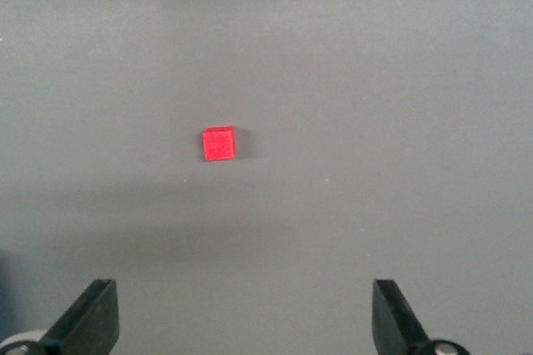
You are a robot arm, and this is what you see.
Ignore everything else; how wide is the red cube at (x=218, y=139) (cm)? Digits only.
3.8
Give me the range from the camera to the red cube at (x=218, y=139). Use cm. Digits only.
55.2
